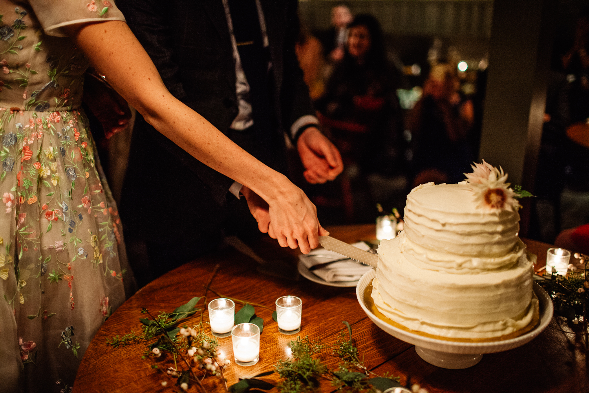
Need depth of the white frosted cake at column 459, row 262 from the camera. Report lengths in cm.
Estimated at 82.1 centimetres.
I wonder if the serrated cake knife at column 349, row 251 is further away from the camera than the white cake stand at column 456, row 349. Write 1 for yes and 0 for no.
1
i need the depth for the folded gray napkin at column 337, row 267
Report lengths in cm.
The folded gray napkin at column 337, row 267 sits about 116.8 centimetres away.
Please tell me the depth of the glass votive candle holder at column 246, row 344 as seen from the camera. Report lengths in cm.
That's 89.2 centimetres.
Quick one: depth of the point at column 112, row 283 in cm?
About 113.2 centimetres from the camera.
